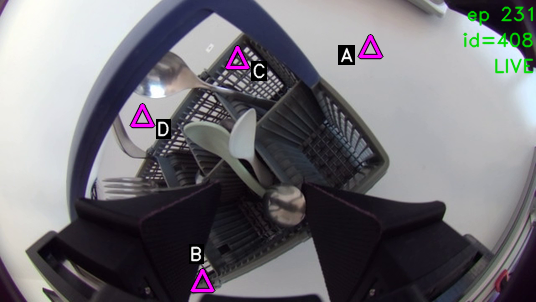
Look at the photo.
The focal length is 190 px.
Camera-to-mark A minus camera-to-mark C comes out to 4.5 centimetres.
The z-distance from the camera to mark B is 14.0 centimetres.
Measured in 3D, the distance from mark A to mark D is 51.0 centimetres.
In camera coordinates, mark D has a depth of 42.7 centimetres.
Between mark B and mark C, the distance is 21.3 centimetres.
